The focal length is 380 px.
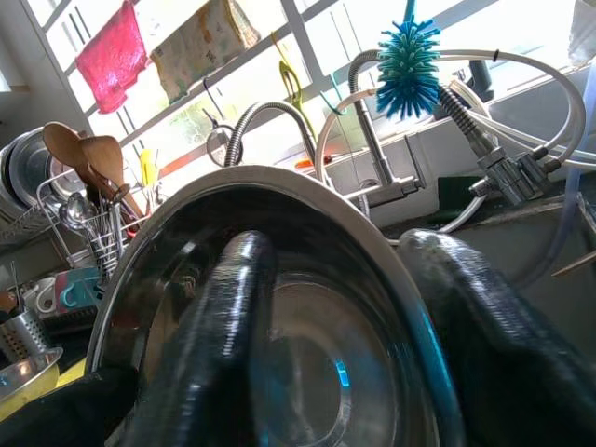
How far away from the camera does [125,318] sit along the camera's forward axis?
0.487ft

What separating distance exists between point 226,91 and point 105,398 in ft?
2.15

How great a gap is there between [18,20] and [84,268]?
2.009ft

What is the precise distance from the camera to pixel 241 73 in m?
0.67

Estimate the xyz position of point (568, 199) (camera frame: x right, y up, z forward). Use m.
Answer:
(0.302, 0.019, 0.410)

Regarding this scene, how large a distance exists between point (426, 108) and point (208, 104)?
497 millimetres

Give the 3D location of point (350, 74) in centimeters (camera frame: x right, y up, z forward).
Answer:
(7.0, 19.4, 50.2)

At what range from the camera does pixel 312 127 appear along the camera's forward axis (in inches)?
23.72

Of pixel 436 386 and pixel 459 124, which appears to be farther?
pixel 459 124

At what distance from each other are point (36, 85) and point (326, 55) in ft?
2.48

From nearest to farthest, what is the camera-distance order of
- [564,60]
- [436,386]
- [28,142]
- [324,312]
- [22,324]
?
1. [436,386]
2. [324,312]
3. [564,60]
4. [22,324]
5. [28,142]

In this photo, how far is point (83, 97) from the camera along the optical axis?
0.85m

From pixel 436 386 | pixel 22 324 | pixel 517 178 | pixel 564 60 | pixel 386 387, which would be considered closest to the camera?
pixel 436 386

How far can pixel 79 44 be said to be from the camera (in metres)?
0.85

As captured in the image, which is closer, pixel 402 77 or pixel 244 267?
pixel 244 267

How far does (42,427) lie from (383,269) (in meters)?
0.11

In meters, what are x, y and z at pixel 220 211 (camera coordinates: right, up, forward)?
(-0.030, 0.002, 0.139)

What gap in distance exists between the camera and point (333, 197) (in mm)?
94

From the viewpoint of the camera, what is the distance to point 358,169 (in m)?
0.60

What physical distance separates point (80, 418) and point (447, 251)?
0.12m

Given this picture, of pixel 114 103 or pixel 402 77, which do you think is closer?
pixel 402 77

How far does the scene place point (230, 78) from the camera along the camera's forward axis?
0.69m

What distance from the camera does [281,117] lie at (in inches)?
26.12
